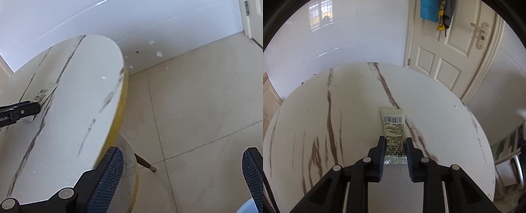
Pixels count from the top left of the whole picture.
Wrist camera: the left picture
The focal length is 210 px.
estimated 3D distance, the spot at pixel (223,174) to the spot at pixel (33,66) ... 0.76 m.
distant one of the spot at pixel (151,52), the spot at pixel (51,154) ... The spot at pixel (151,52).
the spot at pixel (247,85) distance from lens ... 0.98 m.
